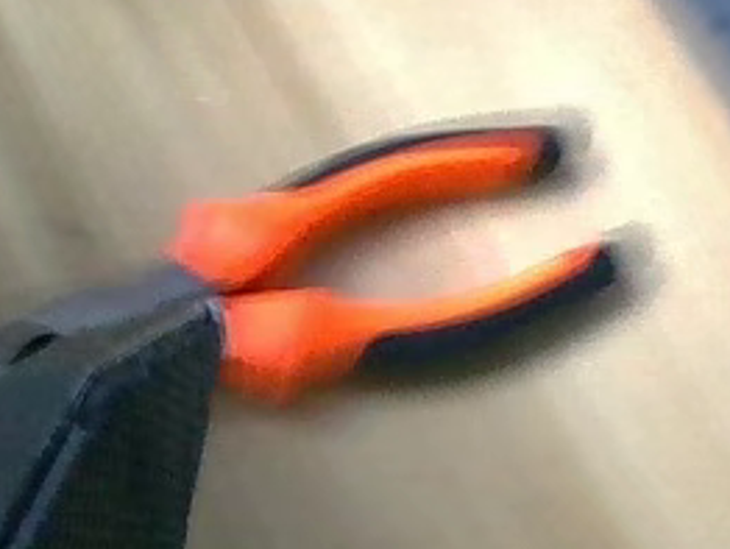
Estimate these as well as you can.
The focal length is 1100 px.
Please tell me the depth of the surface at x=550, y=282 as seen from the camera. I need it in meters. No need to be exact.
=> Around 0.24 m.
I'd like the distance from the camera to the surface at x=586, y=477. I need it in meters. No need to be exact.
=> 0.24 m from the camera.
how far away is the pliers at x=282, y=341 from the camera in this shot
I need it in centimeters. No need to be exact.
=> It's roughly 22 cm from the lens.
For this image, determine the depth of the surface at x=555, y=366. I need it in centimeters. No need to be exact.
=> Its depth is about 25 cm.
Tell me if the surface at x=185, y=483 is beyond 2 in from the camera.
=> yes
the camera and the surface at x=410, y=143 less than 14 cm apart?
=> no
